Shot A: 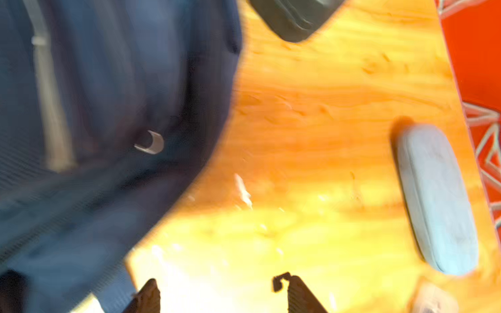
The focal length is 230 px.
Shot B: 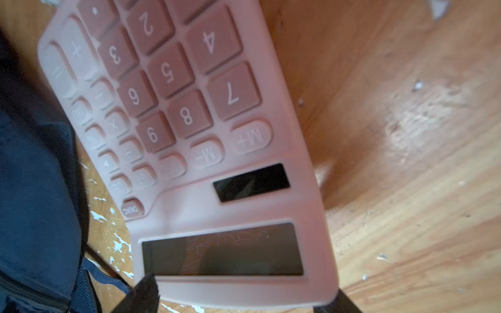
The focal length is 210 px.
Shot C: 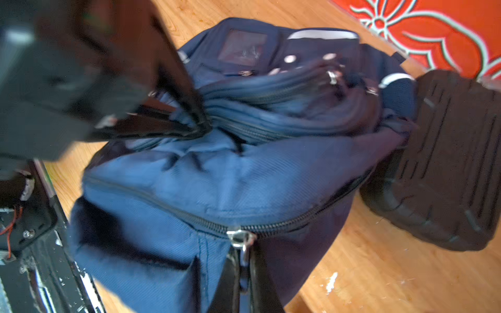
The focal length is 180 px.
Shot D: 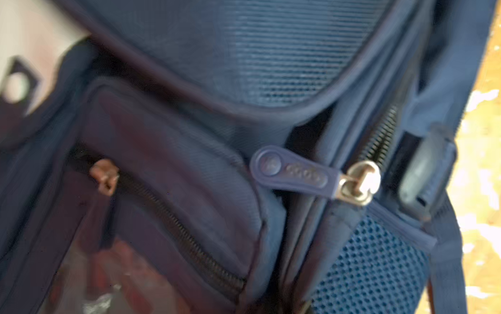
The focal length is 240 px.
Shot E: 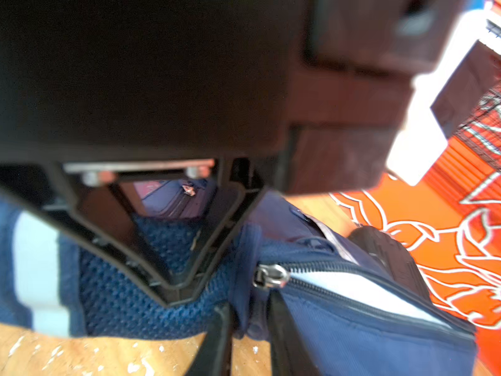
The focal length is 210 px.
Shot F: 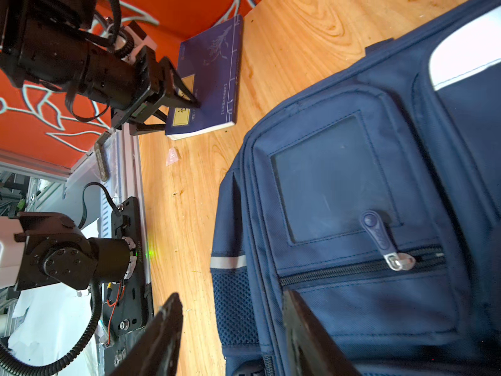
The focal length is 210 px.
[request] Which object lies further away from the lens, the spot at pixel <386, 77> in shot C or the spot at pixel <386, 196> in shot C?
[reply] The spot at pixel <386, 77> in shot C
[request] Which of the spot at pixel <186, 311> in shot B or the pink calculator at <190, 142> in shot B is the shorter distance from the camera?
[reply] The pink calculator at <190, 142> in shot B
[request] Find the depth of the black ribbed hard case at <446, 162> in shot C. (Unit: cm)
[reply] Around 24.2cm
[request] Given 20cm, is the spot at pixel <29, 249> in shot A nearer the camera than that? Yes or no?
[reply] Yes
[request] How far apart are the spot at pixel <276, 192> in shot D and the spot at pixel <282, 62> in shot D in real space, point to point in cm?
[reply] Around 4.0cm
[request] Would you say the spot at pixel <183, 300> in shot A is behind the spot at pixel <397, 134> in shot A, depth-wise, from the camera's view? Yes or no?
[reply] No
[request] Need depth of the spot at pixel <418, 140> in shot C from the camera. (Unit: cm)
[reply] Around 25.3cm
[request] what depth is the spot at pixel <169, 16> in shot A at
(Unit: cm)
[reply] Around 14.1cm
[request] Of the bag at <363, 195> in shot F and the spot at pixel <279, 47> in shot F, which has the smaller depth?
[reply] The bag at <363, 195> in shot F
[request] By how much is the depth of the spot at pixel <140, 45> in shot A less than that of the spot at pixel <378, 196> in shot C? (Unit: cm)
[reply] 11.6cm
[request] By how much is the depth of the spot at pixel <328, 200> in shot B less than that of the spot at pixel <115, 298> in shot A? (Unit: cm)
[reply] 5.1cm
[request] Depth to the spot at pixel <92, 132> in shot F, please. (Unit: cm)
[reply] Around 48.7cm
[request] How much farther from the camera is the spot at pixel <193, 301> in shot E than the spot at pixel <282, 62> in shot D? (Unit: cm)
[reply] 2.1cm
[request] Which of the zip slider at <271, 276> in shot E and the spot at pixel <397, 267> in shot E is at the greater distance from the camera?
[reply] The spot at pixel <397, 267> in shot E
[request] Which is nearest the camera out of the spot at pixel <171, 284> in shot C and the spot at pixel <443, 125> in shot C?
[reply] The spot at pixel <171, 284> in shot C
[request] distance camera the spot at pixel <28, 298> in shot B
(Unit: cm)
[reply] Around 14.2cm
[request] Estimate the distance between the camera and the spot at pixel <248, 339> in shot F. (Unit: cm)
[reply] Around 19.3cm
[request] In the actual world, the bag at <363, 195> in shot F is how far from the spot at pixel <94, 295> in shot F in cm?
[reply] Around 34.9cm
